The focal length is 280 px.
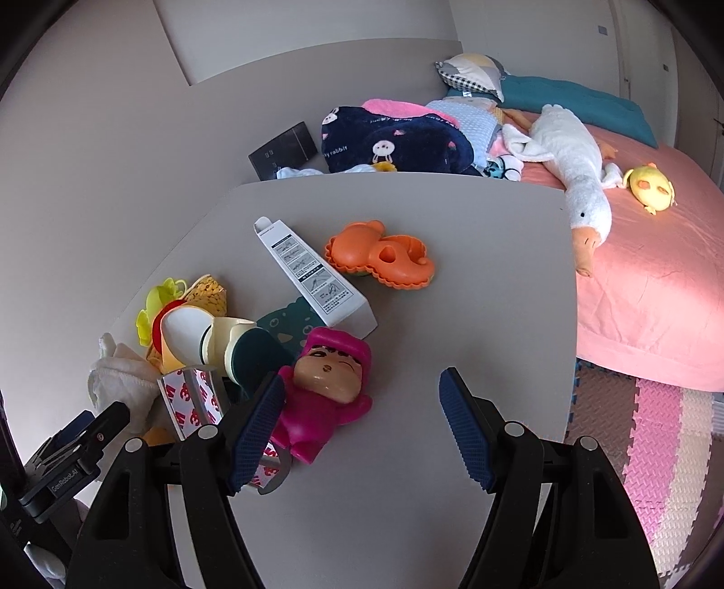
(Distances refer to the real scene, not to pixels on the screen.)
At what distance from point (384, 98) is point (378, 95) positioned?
0.156 feet

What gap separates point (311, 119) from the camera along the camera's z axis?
52.9 centimetres

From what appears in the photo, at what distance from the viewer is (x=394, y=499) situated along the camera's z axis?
107 millimetres

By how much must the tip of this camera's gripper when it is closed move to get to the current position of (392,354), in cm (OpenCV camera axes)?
(1.6, -0.8, 2.8)

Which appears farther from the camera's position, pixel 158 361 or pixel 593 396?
pixel 593 396

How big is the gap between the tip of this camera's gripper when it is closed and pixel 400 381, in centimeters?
2.6

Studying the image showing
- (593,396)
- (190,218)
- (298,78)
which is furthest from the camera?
(593,396)

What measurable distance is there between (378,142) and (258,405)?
19.25 inches

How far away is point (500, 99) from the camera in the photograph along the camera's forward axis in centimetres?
109.5

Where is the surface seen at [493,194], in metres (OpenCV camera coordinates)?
(0.123, -0.104, 0.226)

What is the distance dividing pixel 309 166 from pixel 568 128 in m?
0.84

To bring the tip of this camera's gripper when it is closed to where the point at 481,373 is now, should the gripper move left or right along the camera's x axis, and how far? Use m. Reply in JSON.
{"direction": "right", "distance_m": 0.062}

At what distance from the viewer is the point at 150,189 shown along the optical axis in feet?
0.97

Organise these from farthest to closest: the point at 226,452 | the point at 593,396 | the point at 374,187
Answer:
the point at 593,396, the point at 374,187, the point at 226,452

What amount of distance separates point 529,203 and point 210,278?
30.3cm

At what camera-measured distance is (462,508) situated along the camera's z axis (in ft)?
0.32

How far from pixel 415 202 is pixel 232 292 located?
0.623ft

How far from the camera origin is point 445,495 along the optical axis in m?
0.10

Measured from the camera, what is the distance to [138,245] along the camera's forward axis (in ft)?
1.00

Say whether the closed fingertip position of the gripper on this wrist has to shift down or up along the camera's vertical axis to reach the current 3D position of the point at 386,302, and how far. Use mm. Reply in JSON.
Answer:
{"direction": "up", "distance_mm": 38}

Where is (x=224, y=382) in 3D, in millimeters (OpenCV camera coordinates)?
(-77, 43, 138)

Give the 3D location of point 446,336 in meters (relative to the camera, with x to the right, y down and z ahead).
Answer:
(0.048, 0.018, 0.155)

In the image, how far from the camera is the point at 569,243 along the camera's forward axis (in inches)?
6.64

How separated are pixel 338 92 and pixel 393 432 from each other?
76.7cm

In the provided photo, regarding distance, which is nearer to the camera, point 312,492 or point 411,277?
point 312,492

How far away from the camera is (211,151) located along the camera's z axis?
1.198ft

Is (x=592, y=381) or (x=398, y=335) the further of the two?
(x=592, y=381)
